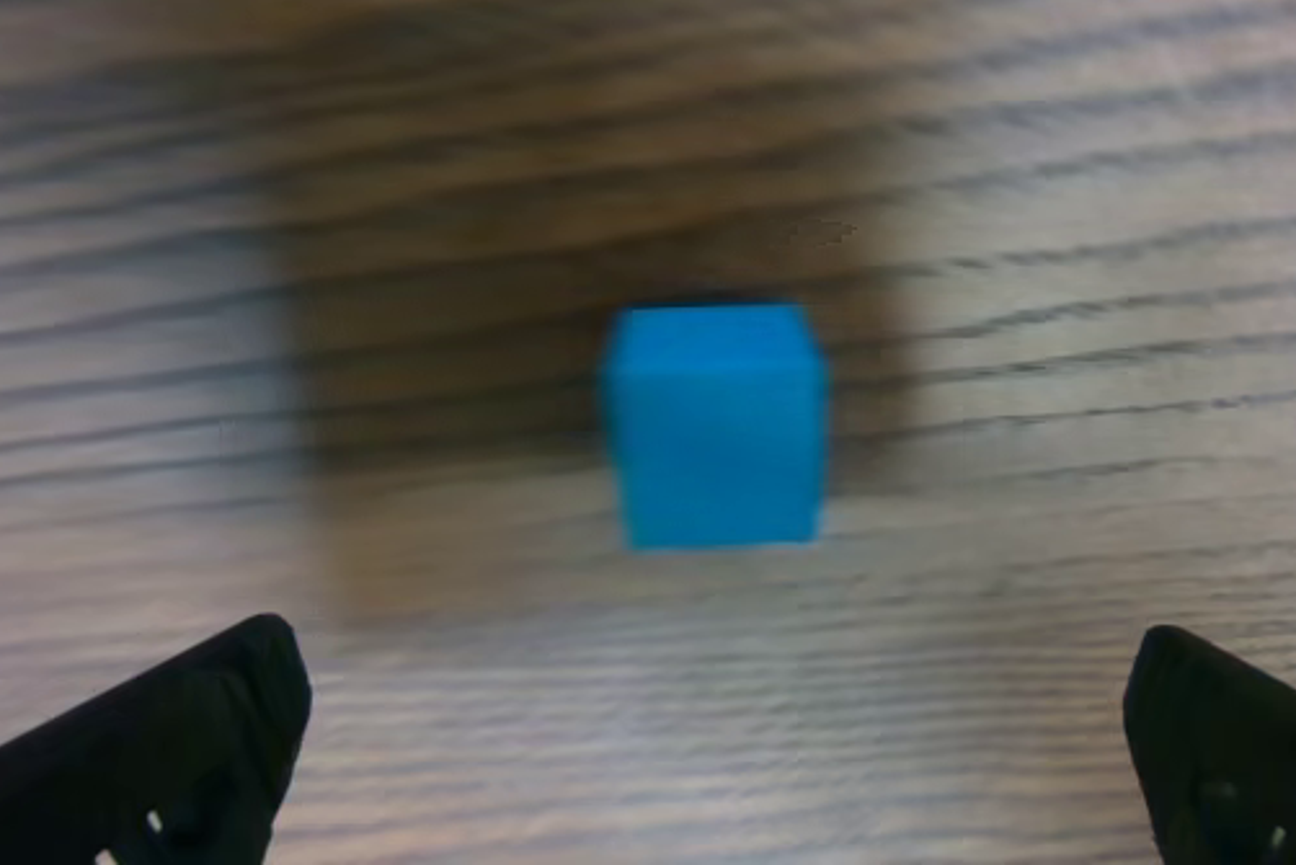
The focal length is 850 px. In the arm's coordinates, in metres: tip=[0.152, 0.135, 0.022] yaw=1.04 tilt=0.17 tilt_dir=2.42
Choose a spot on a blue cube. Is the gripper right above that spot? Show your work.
Blue cube: at (716, 427)
Going straight down, the gripper lands at: (708, 517)
Gap right in the image ≈ 0.000 m
Gap up in the image ≈ 0.024 m
Image right, in the arm's axes = (cos(yaw), sin(yaw)) = (cos(1.04), sin(1.04)) = (0.506, 0.862)
Image up, in the arm's axes = (-sin(yaw), cos(yaw)) = (-0.862, 0.506)
Move = gap right * image right + gap up * image up = 0.000 * (0.506, 0.862) + 0.024 * (-0.862, 0.506) = (-0.021, 0.012) m
New position = tip + move = (0.152, 0.135) + (-0.021, 0.012) = (0.131, 0.147) m
Distance to move = sqrt((-0.021)^2 + 0.012^2) = 0.024 m
Lined up (within 0.02 m)? 0.024 >= 0.02, so no
